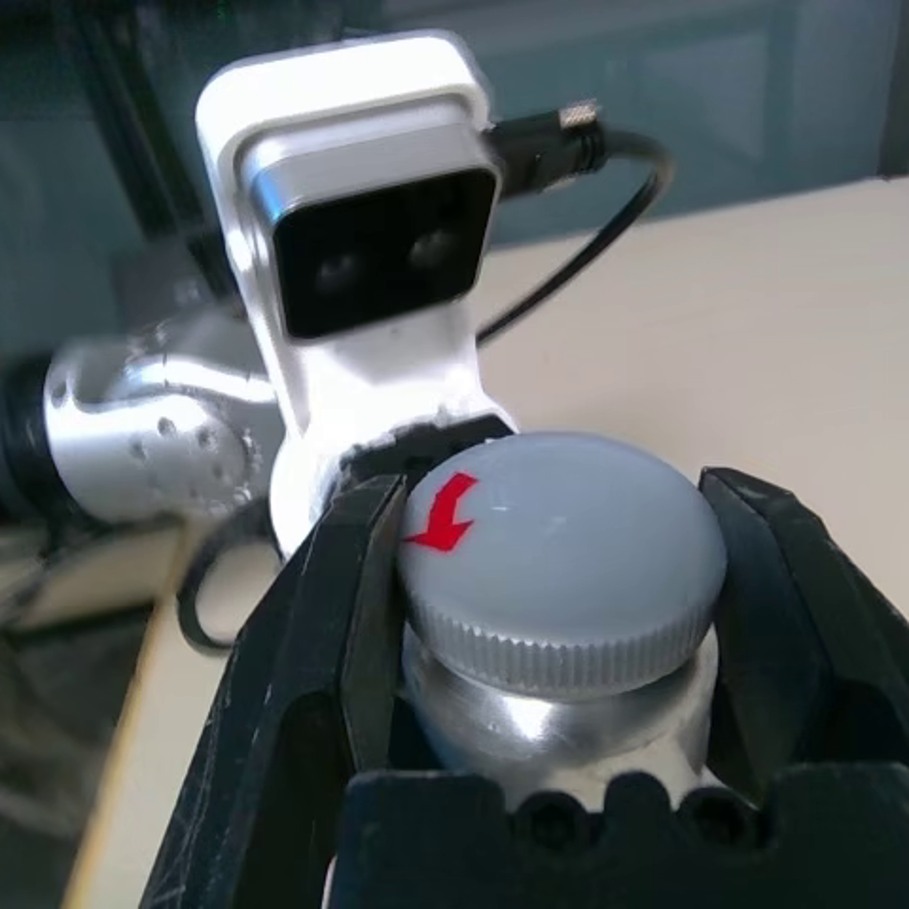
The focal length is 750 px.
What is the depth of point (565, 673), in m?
0.10
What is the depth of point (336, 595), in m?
0.09
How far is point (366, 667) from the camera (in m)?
0.09
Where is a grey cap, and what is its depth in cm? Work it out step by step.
Position in the image: (563, 557)
Edges: (403, 542), (719, 587)
Size in pixels = sqrt((719 - 403)^2 + (587 - 542)^2) = 319 px
Physical size: about 4.6 cm
Distance from the camera = focal length * physical size / size in pixels = 750 * 4.6 / 319 = 10.8 cm
